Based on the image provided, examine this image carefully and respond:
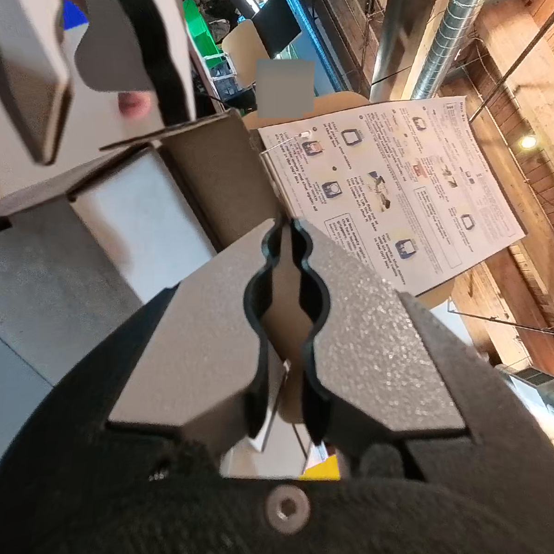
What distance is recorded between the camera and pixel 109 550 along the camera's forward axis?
0.162ft

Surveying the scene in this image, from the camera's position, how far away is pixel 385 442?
0.065 meters

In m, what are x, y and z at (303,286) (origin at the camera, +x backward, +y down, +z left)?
(-0.108, 0.002, -0.008)

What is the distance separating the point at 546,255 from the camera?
4.152m

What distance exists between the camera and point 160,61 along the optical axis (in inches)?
6.58

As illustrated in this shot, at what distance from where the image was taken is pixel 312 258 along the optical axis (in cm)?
10.7

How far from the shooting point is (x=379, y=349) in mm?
79

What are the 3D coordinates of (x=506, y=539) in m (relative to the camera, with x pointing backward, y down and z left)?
(-0.049, 0.033, -0.029)

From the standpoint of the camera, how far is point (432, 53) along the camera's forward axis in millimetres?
3365

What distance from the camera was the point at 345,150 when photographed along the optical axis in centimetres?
51.1

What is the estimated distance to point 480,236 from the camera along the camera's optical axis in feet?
1.899

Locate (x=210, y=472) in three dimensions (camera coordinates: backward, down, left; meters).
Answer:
(-0.060, 0.029, 0.010)
